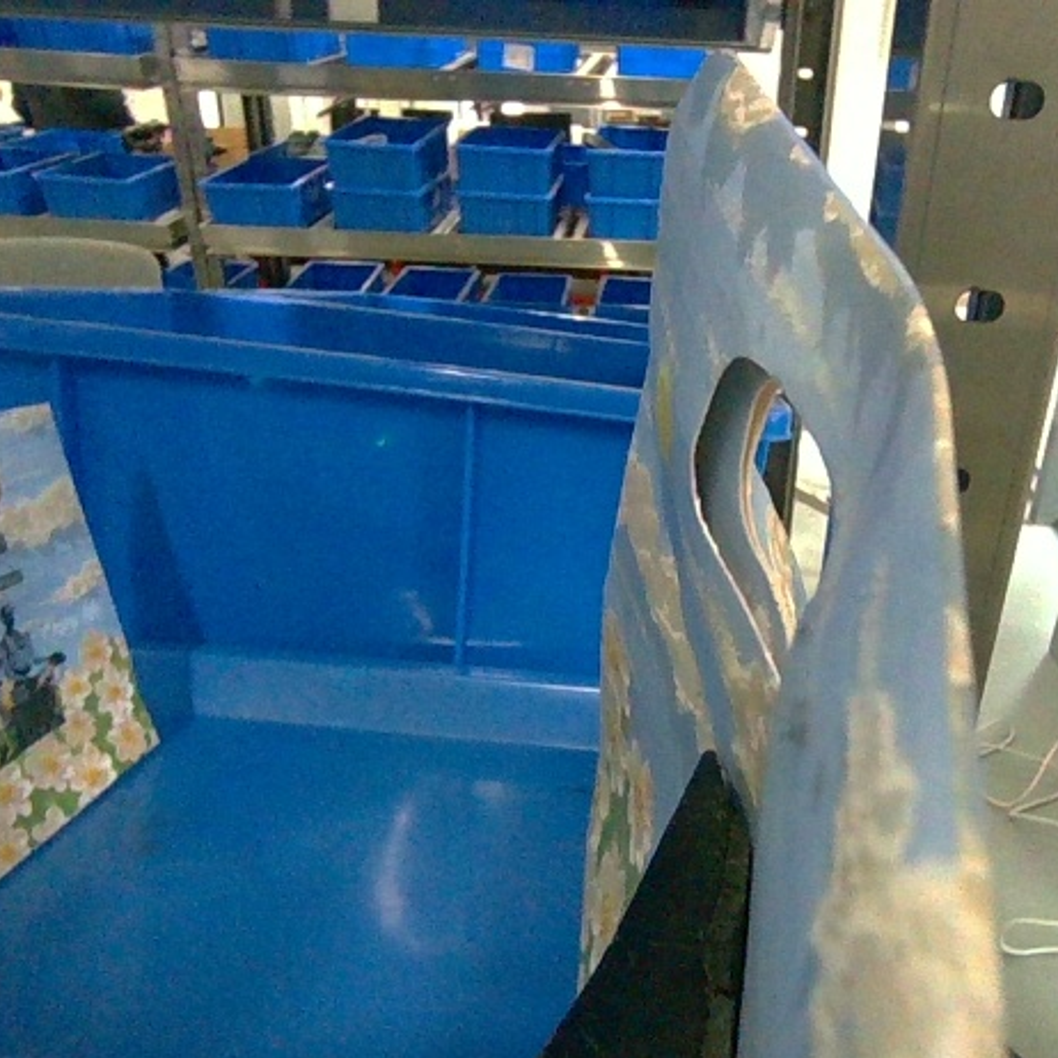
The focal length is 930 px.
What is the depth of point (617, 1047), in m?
0.06
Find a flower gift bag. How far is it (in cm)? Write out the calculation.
Location: (26, 715)
Endpoints: (32, 408), (32, 853)
Size in pixels = 853 - 408 = 445 px
Actual size ≈ 16.9 cm
Depth = focal length · actual size / size in pixels = 930 · 16.9 / 445 = 35.3 cm
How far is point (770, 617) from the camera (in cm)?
9.2
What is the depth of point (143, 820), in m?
0.37
